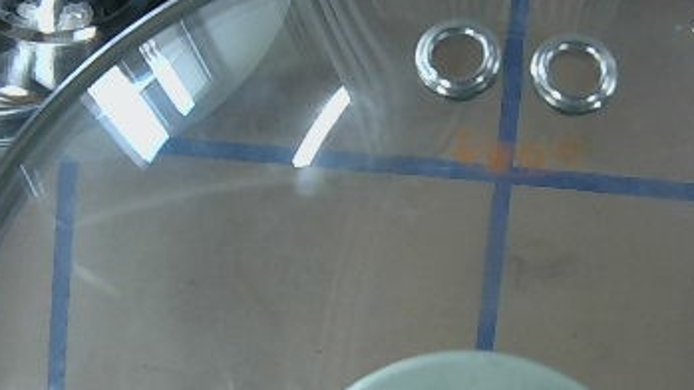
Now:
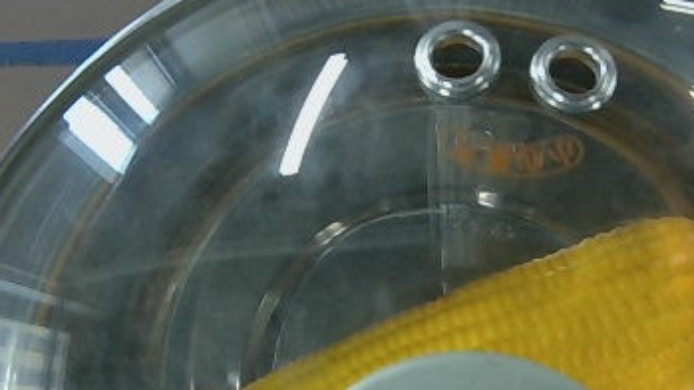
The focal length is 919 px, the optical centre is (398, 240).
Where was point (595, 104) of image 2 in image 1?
out of view
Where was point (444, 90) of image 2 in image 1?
out of view
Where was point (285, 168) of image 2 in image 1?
out of view
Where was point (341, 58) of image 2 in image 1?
out of view
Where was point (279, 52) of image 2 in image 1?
out of view
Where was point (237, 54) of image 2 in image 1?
out of view
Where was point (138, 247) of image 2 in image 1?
out of view
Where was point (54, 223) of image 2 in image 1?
out of view
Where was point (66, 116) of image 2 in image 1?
out of view
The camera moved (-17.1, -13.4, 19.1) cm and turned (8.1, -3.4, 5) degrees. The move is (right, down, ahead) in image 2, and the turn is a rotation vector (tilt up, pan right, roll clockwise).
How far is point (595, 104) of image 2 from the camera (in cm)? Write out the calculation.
Match in image 1: out of view, so can't triangulate
Depth by eye ≈ 22.7 cm
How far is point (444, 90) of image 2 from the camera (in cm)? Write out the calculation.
Match in image 1: out of view, so can't triangulate
Depth by eye ≈ 23.0 cm
